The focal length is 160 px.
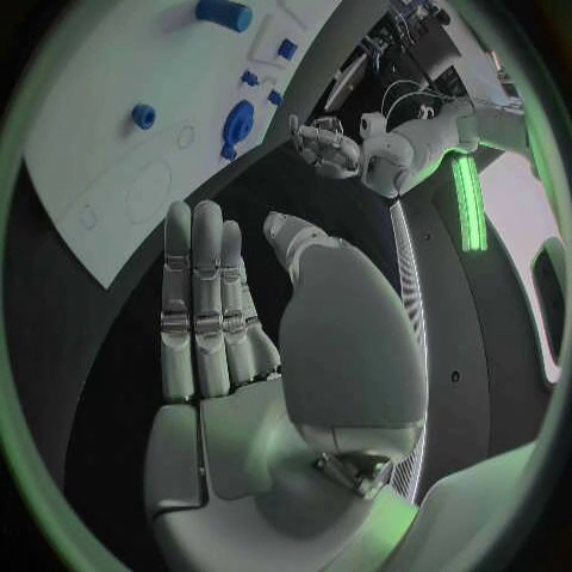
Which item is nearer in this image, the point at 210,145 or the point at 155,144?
the point at 155,144

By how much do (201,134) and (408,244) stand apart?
2.23 m

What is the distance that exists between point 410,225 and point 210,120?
2429mm

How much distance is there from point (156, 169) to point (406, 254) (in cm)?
219.0

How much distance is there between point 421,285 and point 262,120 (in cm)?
174.3

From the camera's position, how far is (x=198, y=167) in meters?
0.19

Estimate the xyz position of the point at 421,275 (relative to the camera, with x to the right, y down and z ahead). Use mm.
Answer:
(1430, -88, 1285)

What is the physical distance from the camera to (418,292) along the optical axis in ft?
4.06

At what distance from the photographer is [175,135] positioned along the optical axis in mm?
116

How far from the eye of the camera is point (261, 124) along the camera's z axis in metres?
0.27

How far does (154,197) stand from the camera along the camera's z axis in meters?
0.14

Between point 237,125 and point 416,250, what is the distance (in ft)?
6.77

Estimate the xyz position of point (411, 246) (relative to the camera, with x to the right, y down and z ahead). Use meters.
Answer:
(1.571, -0.392, 1.552)

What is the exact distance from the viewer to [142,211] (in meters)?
0.13

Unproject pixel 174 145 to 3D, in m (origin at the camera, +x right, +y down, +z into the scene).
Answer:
(-0.114, -0.120, 0.124)

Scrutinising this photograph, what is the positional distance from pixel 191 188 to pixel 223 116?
0.323 feet

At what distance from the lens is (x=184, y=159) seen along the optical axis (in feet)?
0.50

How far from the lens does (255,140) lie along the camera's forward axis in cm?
30.3

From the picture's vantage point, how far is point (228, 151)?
0.22 metres
